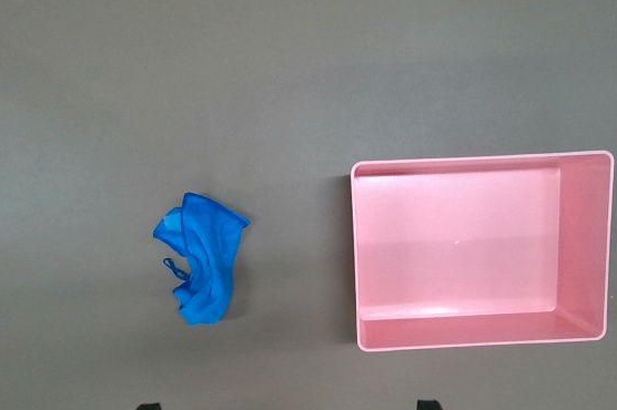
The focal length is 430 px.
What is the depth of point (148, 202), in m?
0.629
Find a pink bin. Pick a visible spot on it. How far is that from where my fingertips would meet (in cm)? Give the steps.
Where the fingertips would meet: pixel (290, 409), depth ~ 16.4 cm
Pink bin: pixel (483, 250), depth ~ 62.9 cm
Ahead = object depth - fingertip depth = 62.9 - 16.4 = 46.5 cm
Right of the fingertips ~ 25.2 cm
Down from the fingertips ~ -6.3 cm
Distance = sqrt(ahead**2 + right**2 + down**2) = sqrt(46.5**2 + 25.2**2 + (-6.3)**2) = 53.3 cm
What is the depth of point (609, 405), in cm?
66.7
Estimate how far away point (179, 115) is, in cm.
60.8
